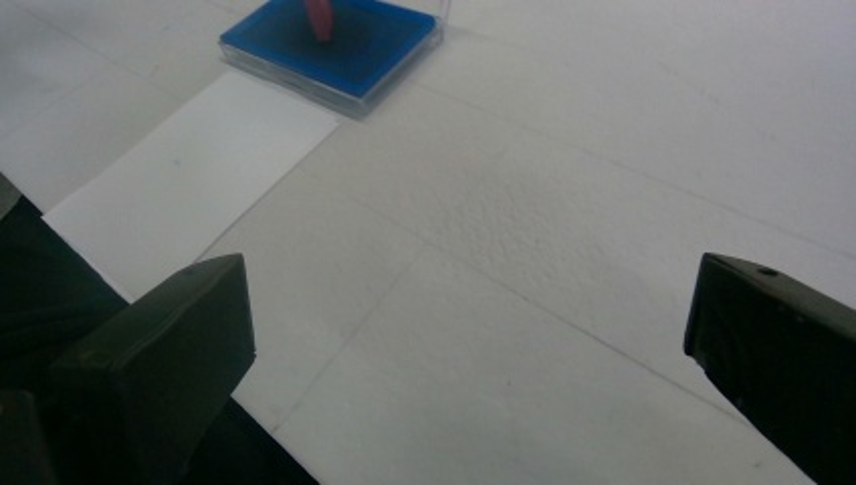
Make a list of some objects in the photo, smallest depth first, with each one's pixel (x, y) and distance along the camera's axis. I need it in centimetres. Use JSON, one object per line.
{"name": "white paper sheet", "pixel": [148, 217], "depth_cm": 24.8}
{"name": "blue ink pad", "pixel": [372, 41], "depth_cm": 28.5}

